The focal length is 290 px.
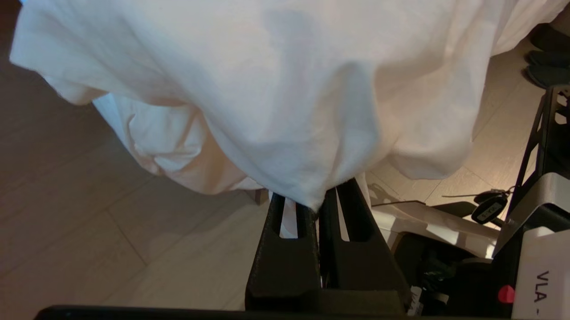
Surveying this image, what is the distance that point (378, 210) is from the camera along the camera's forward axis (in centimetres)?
58.7

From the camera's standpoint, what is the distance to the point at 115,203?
75.9 centimetres

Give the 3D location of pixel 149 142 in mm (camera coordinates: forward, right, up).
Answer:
(323, -150, 25)

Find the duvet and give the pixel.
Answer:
(276, 89)

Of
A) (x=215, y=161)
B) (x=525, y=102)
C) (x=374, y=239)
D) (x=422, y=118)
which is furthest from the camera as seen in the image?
(x=525, y=102)

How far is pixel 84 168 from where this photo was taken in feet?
2.62

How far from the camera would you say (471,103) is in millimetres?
118

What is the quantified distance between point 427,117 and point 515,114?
1366 mm

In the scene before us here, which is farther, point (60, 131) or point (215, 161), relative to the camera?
point (60, 131)

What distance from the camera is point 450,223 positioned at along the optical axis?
58.8cm

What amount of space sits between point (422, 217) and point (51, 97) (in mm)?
1107

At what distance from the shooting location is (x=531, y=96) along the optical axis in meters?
1.22

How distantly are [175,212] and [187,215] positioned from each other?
0.03 m

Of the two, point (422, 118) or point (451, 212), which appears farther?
point (451, 212)

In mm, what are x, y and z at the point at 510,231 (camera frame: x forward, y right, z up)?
(370, 290, -87)

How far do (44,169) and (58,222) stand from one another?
0.18 m

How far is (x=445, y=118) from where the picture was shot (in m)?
0.12

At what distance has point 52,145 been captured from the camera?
823 mm
